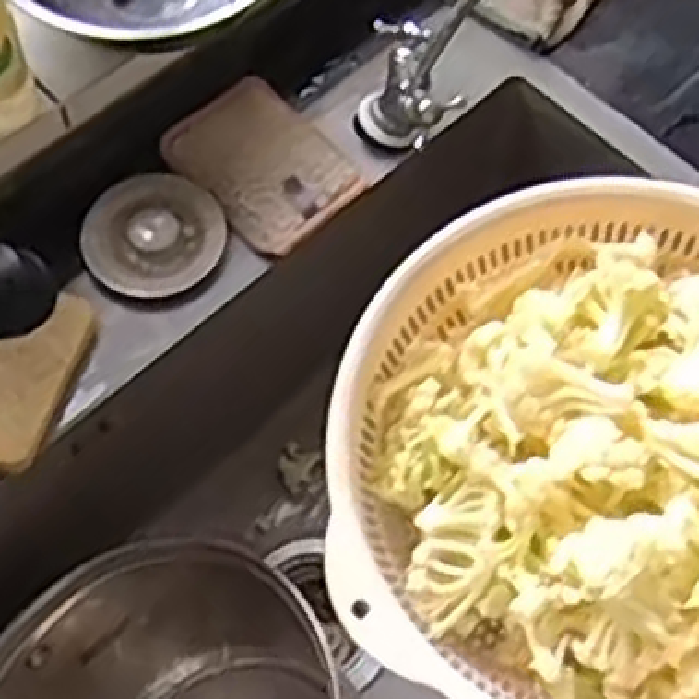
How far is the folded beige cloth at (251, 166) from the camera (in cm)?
75.2
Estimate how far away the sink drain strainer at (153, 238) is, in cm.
72.8
